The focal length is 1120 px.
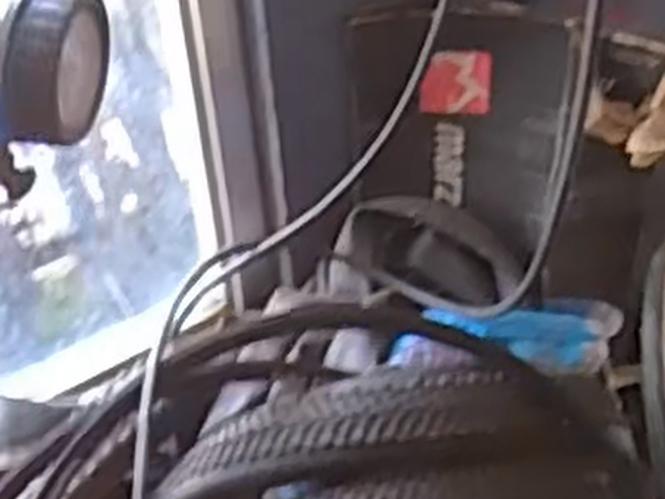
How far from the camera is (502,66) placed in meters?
1.131

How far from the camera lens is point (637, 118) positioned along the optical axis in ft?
3.658

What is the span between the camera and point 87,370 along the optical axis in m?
1.200

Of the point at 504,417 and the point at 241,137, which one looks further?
the point at 241,137

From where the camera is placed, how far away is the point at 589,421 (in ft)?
3.519

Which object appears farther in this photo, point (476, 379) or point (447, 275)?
point (447, 275)

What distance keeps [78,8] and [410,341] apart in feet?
2.453

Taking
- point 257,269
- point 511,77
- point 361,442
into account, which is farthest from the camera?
point 257,269

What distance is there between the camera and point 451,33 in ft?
3.647

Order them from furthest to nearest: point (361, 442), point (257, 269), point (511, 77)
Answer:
point (257, 269), point (511, 77), point (361, 442)

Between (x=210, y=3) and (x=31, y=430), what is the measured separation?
0.465 m

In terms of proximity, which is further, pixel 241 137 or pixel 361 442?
pixel 241 137

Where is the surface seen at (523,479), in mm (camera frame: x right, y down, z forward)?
(176, 212, 1075)

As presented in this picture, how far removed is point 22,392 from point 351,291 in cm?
36.4

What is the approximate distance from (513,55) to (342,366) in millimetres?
352

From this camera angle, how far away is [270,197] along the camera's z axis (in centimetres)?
119.5

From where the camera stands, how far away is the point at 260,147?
3.822 ft

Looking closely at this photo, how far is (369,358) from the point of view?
1105 mm

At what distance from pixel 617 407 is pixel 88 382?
1.849 feet

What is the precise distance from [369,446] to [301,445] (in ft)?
0.204

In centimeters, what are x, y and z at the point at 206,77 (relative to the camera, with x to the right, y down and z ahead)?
(-12.4, -17.0, 109.2)

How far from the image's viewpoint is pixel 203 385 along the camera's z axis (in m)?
1.186

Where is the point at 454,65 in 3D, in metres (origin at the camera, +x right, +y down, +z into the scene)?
(0.124, -0.187, 1.133)
